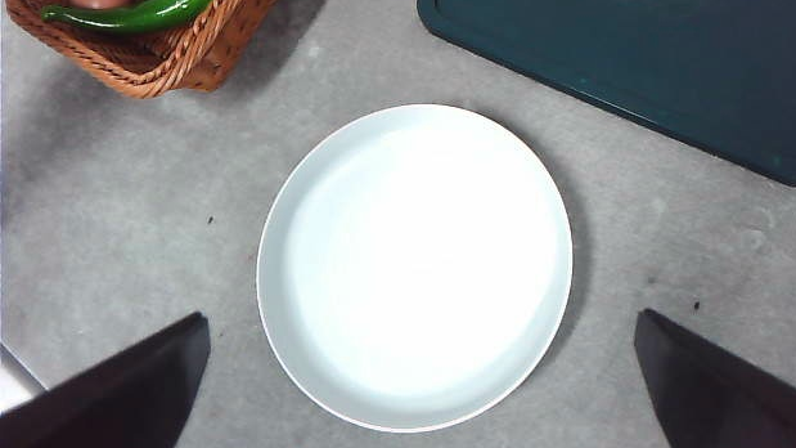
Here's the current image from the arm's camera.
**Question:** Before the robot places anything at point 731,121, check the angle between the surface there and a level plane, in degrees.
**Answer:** About 2°.

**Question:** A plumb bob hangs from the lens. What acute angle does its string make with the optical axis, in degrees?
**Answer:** About 23°.

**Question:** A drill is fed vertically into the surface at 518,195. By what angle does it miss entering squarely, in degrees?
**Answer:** About 17°.

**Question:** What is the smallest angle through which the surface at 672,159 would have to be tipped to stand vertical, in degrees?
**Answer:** About 90°.

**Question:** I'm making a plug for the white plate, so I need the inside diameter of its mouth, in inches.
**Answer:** About 6.9 inches.

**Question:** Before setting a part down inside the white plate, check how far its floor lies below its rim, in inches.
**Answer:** About 0.5 inches.

